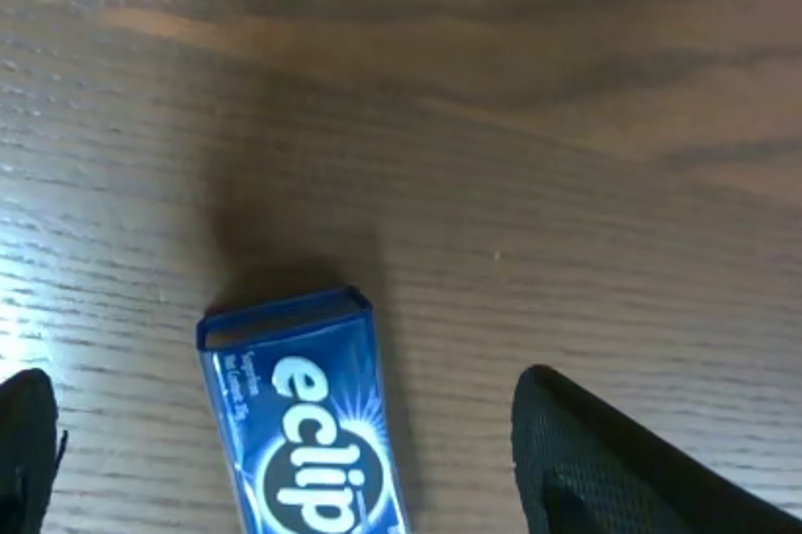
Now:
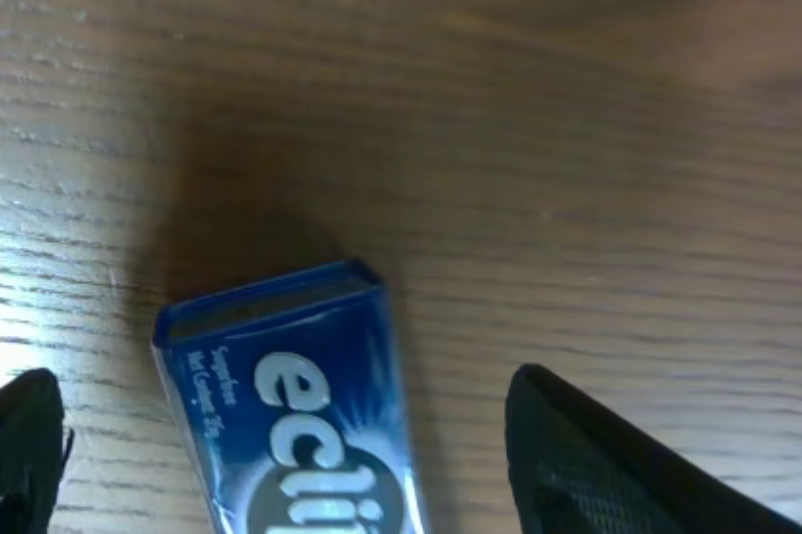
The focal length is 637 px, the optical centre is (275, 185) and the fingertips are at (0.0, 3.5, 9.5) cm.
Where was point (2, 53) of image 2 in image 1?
[84, 123]
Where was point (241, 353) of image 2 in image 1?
[264, 357]
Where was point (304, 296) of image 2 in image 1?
[311, 315]
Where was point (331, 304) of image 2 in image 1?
[332, 322]
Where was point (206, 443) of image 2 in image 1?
[235, 423]
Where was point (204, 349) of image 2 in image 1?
[236, 353]
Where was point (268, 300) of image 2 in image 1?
[284, 317]
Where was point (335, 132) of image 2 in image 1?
[336, 187]
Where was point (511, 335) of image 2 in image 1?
[469, 348]
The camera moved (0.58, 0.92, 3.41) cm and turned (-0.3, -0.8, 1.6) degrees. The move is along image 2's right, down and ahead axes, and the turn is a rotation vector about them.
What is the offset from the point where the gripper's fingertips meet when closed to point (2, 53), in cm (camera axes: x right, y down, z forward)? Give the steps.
In image 1: (84, 123)
Lens distortion: small
With the camera's turn undone = (84, 123) rotated by (0.3, 0.8, -1.6) degrees = (92, 125)
Parallax in x = 92 - 2 = 90 px
Pixels from centre = 92 - 275 = -183 px
Depth = (focal length × move right - pixels from centre × move ahead) / parallax = (637 × 0.58 - (-183) × 3.41) / 90 = (369.46 - (-624.03)) / 90 = 993.49 / 90 = 11.0 cm
Right of the camera = (x - centre x) × depth / focal length = (2 - 275) × 11.0 / 637 = -4.7 cm
Down from the camera = (y - centre y) × depth / focal length = (53 - 185) × 11.0 / 637 = -2.3 cm
From the fingertips = (right, down, depth) - fingertips = (-4.7, -2.3, 11.0) - (0.0, 3.5, 9.5) = (-4.7, -5.8, 1.5) cm
Would the fingertips close on that exact spot? no
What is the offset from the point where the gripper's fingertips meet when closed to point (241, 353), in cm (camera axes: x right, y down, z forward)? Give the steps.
In image 1: (264, 357)
Lens distortion: small
With the camera's turn undone = (264, 357) rotated by (0.3, 0.8, -1.6) degrees = (278, 354)
Parallax in x = 278 - 241 = 37 px
Pixels from centre = 278 - 275 = 3 px
Depth = (focal length × move right - pixels from centre × move ahead) / parallax = (637 × 0.58 - 3 × 3.41) / 37 = (369.46 - 10.23) / 37 = 359.23 / 37 = 9.7 cm
Right of the camera = (x - centre x) × depth / focal length = (241 - 275) × 9.7 / 637 = -0.5 cm
Down from the camera = (y - centre y) × depth / focal length = (353 - 185) × 9.7 / 637 = 2.6 cm
From the fingertips = (right, down, depth) - fingertips = (-0.5, 2.6, 9.7) - (0.0, 3.5, 9.5) = (-0.5, -0.9, 0.2) cm
Would the fingertips close on that exact spot? maybe
